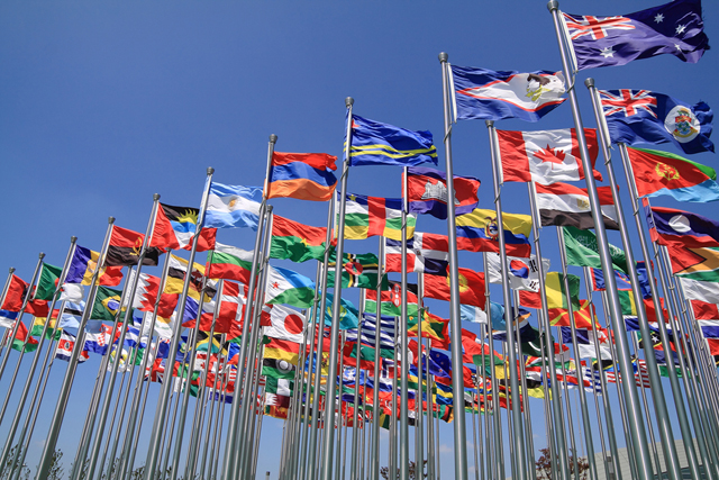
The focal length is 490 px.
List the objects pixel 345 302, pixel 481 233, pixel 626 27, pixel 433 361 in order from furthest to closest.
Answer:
pixel 433 361 > pixel 345 302 > pixel 481 233 > pixel 626 27

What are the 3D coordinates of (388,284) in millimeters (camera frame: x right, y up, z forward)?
(1255, -1969, 21359)

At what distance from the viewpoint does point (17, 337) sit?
2550 cm

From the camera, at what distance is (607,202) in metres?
16.9

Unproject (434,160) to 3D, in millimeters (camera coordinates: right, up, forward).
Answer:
(2158, 2304, 14078)

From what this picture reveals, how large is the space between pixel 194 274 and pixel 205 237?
432cm

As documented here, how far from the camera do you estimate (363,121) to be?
14008mm

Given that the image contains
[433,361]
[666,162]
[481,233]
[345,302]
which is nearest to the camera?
[666,162]

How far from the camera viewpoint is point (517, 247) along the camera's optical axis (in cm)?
1911

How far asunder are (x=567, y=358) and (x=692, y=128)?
64.6ft

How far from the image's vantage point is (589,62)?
10367 mm

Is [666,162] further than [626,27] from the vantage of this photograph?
Yes

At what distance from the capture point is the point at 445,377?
31281 millimetres

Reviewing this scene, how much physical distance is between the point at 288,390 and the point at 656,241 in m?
25.6

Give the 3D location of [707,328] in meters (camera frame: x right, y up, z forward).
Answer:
(17.59, -4.49, 24.66)

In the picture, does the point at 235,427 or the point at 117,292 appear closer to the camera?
the point at 235,427

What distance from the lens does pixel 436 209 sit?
55.0ft

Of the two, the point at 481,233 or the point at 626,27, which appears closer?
the point at 626,27

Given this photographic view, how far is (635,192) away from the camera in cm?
1344

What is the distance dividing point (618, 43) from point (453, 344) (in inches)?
303

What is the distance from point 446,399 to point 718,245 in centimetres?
2452

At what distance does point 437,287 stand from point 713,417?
12.7 meters

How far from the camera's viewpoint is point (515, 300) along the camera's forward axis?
19875mm
